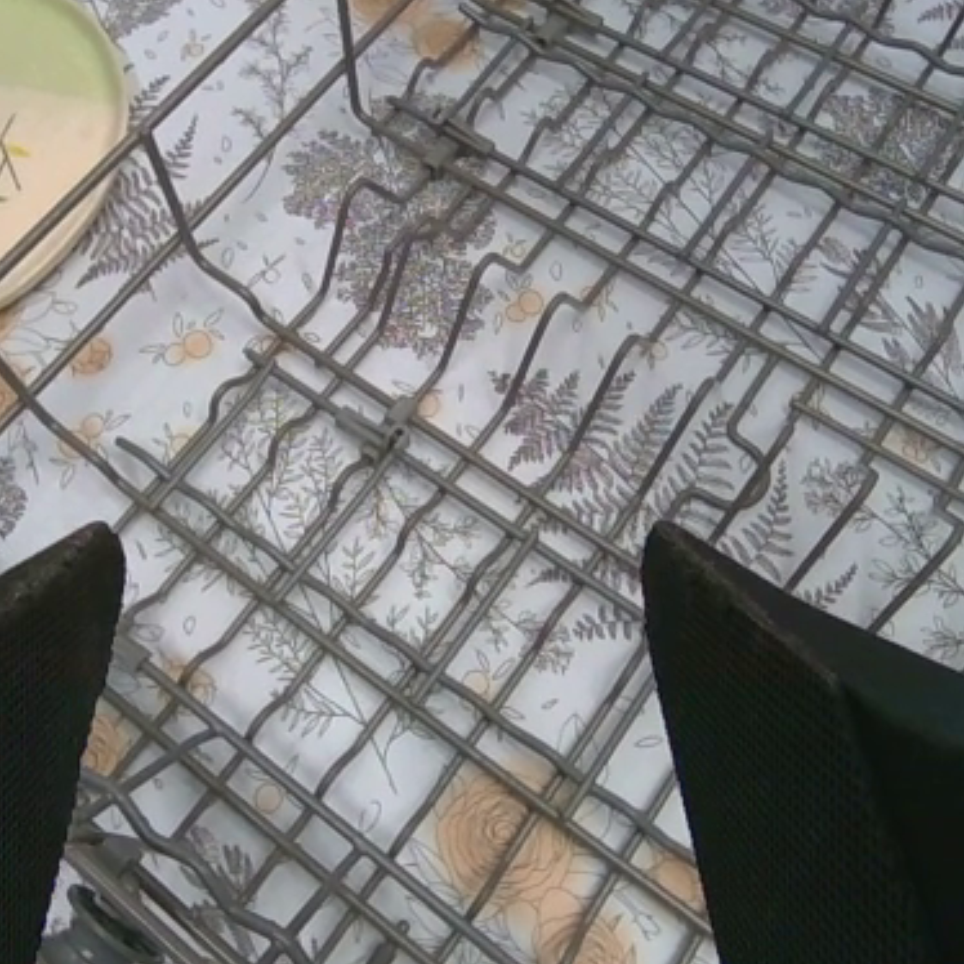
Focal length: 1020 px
I need to center on the rack at column 779, row 217. Shift left or right? Right
How far in front of the tool tip does the rack at column 779, row 217 sit along the gripper's pointing direction, ignoring sideways offset, in cm? 24.1 cm
